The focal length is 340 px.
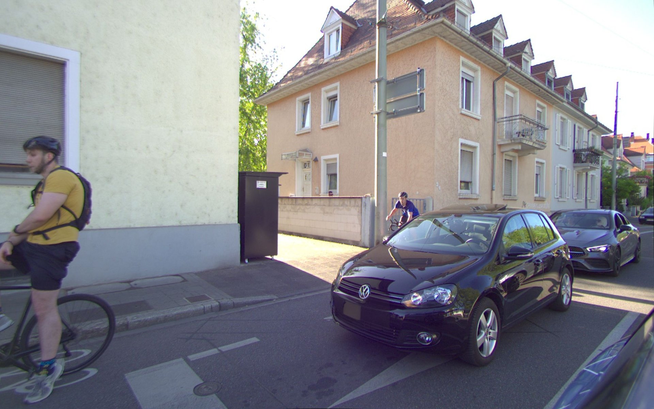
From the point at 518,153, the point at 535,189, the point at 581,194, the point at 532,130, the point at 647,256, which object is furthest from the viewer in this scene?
the point at 581,194

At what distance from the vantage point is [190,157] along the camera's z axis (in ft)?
21.6

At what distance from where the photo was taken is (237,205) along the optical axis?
7.60 metres

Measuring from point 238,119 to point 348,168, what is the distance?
347 inches

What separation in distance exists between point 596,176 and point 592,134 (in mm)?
3757

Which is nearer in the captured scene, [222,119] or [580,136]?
[222,119]

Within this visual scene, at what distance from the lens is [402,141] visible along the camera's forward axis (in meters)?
13.2

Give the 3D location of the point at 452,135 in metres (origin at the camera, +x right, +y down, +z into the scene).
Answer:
(4.91, -2.37, 12.83)

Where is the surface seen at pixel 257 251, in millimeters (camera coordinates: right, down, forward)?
(-1462, 1101, 7582)

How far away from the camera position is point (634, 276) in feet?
23.0

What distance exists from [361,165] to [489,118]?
589 cm

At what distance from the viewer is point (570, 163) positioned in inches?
886

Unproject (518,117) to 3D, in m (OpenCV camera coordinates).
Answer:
(9.77, -4.01, 16.90)

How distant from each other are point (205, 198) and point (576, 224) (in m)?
9.36

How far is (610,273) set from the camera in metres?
7.26

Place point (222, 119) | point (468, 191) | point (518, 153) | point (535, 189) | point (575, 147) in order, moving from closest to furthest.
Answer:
point (222, 119) → point (468, 191) → point (518, 153) → point (535, 189) → point (575, 147)

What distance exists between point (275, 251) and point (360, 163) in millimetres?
7308

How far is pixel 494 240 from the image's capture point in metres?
3.77

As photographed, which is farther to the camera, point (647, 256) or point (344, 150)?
point (344, 150)

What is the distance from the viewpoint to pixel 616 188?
3055 cm

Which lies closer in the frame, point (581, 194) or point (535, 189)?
point (535, 189)

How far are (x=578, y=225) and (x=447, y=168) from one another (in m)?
5.09

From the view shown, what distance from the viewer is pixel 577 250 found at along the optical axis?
23.8 ft
